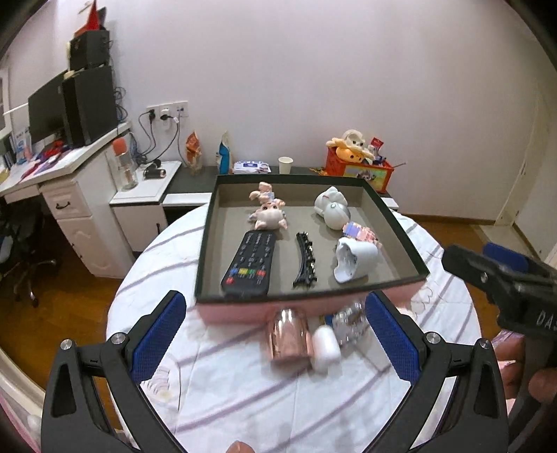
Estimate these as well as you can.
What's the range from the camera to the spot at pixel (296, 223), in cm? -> Around 35.8cm.
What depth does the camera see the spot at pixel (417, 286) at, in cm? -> Around 23.3cm.
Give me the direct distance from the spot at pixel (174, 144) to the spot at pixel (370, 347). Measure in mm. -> Around 1248mm.
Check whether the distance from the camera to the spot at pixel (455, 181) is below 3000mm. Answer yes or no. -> Yes.
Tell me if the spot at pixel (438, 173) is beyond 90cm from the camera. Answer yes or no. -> Yes.
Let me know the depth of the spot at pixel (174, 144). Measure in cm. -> Around 105.4cm.
